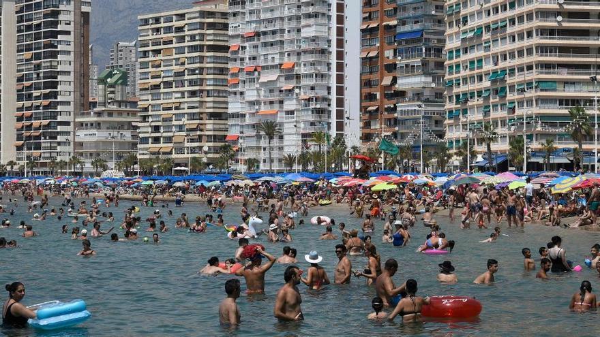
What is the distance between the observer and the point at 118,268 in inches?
1264

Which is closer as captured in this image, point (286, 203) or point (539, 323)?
point (539, 323)

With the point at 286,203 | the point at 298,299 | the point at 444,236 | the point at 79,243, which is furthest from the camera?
the point at 286,203

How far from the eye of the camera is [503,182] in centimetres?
5544

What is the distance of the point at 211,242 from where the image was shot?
42062 mm

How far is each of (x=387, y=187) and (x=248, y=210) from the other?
50.1 feet

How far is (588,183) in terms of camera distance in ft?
147

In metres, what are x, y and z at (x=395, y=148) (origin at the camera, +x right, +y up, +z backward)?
(8.23, 1.76, -79.62)

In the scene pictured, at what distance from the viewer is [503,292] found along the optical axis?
987 inches

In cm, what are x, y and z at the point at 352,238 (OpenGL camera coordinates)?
(187, -248, -3278)

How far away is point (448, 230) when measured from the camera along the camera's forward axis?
45406 millimetres

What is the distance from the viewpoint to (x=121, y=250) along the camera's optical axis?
125 feet

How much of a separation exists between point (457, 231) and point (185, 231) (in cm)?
1411

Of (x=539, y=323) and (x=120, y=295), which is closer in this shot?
(x=539, y=323)

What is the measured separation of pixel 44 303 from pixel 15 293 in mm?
1176

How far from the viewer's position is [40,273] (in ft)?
102

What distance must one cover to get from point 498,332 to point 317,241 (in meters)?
21.6

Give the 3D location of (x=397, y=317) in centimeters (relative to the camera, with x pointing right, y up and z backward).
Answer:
(218, -332, -2062)

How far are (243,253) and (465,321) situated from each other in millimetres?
6100

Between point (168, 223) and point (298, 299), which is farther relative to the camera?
point (168, 223)

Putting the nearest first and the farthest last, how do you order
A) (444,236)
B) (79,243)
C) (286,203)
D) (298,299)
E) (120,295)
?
(298,299) → (120,295) → (444,236) → (79,243) → (286,203)

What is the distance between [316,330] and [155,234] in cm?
2173

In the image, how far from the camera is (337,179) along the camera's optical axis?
75.0 m
